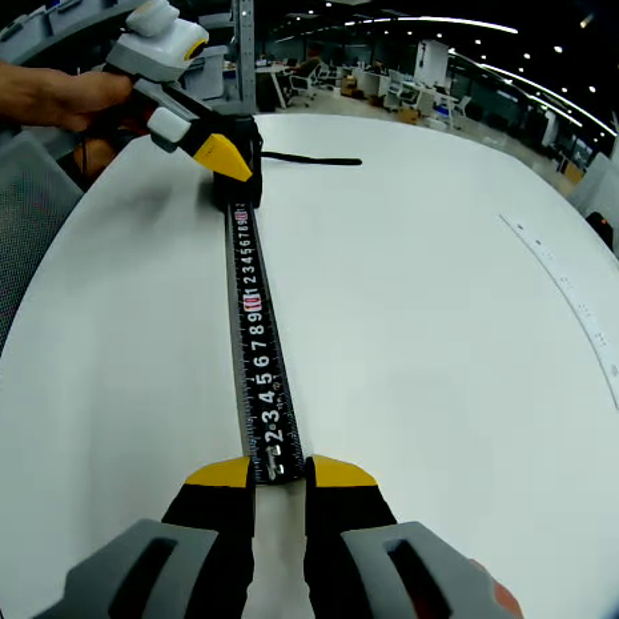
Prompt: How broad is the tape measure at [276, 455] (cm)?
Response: I'd estimate 2.4 centimetres.

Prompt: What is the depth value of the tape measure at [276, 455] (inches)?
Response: I'd say 4.4 inches.

